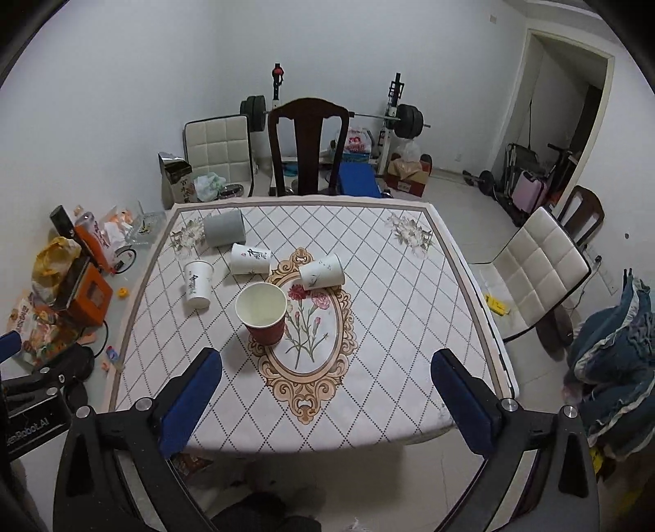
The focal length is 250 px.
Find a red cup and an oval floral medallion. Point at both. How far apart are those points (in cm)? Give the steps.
Red cup: at (260, 303), depth ≈ 43.5 cm
Oval floral medallion: at (306, 368), depth ≈ 46.5 cm
Offset across the image ≈ 15.0 cm
Depth offset = 46.5 - 43.5 = 3.0 cm
Total distance = √(offset across the image² + depth offset²) = √(15.0² + 3.0²) = 15.3 cm
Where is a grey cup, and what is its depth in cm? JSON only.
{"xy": [224, 229], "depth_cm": 59.9}
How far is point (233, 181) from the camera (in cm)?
142.2
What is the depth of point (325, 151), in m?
2.217
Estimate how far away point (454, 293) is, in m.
0.605
